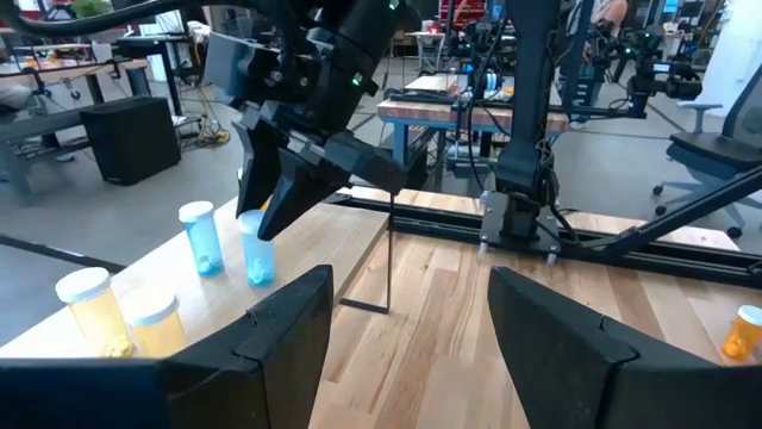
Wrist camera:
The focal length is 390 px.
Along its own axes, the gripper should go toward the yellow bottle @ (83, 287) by 19 centimeters to the left and 6 centimeters down.
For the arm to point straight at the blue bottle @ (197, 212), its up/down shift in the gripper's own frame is 5 centimeters down.
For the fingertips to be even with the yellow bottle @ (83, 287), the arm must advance 10 centimeters.
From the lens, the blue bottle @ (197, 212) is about 31 centimeters away.
